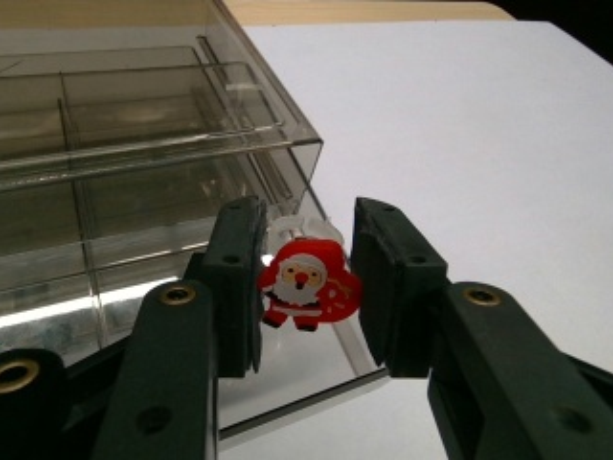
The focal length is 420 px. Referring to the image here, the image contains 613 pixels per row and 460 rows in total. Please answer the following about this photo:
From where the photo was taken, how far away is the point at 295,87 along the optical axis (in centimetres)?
34.6

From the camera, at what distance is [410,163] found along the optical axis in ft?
1.041

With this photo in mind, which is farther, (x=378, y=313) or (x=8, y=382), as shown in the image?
(x=378, y=313)

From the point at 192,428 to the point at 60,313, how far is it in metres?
0.168

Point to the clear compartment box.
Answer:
(66, 163)

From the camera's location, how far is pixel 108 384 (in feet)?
0.223

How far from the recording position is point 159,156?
12.7 centimetres

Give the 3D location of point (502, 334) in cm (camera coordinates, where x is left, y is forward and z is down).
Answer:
(-3.0, 6.6, 1.6)

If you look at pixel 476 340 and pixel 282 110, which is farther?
pixel 282 110

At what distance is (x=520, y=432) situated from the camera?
50mm

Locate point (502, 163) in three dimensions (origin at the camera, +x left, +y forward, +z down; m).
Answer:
(-0.157, 0.344, -0.053)

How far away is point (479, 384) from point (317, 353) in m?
0.153

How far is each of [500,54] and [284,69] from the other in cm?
26.6

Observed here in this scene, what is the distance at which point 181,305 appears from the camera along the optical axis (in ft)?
0.227

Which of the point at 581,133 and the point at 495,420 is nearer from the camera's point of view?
the point at 495,420

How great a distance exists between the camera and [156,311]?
0.222 feet

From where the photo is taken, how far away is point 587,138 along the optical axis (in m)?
0.400

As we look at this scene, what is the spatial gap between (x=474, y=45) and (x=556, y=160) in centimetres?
18.5
